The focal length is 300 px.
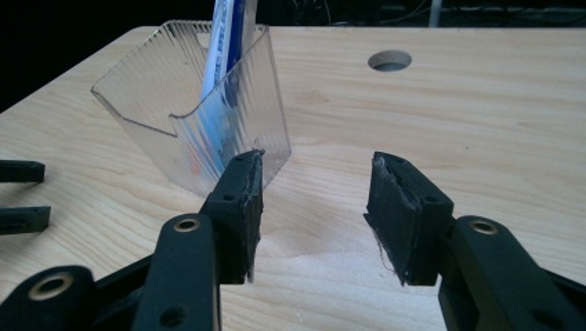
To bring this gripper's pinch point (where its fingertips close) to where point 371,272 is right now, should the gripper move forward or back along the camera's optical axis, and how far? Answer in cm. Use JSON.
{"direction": "forward", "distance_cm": 8.1}

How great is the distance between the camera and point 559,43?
31.5 centimetres

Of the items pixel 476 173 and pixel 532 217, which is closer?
pixel 532 217

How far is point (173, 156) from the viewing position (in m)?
0.223

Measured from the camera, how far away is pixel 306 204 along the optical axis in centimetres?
23.8

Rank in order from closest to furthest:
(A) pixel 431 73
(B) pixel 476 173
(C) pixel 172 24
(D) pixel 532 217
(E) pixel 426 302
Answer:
1. (E) pixel 426 302
2. (D) pixel 532 217
3. (B) pixel 476 173
4. (C) pixel 172 24
5. (A) pixel 431 73

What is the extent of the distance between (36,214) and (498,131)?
1.323ft

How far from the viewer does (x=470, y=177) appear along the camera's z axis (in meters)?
0.226

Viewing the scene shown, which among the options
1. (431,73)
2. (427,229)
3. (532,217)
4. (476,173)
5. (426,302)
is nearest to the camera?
(427,229)

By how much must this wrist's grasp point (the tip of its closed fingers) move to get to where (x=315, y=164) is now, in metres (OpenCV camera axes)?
(0.012, -0.007, 0.153)

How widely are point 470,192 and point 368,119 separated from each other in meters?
0.113

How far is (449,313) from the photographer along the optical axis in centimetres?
6.7

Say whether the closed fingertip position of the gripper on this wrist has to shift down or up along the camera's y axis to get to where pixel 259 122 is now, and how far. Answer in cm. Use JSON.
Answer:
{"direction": "up", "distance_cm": 3.8}

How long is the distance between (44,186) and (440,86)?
1.416ft

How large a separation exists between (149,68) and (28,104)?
1.230 feet

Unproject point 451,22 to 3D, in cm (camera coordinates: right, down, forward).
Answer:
(86.8, -78.1, 163.0)

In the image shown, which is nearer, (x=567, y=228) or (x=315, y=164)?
(x=567, y=228)

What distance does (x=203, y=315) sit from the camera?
0.154ft

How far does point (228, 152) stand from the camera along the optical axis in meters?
0.203

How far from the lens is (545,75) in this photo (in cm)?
28.6

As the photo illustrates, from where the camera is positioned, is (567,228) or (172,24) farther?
(172,24)

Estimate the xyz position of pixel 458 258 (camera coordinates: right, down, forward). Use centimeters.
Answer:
(3.7, 2.1, 6.6)

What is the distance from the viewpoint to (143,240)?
246mm

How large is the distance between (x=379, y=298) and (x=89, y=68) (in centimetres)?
59.1

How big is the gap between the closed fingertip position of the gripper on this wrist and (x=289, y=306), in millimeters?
113

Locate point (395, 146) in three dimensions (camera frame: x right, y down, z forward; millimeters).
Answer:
(90, -16, 261)

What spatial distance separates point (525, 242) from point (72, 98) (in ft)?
1.876
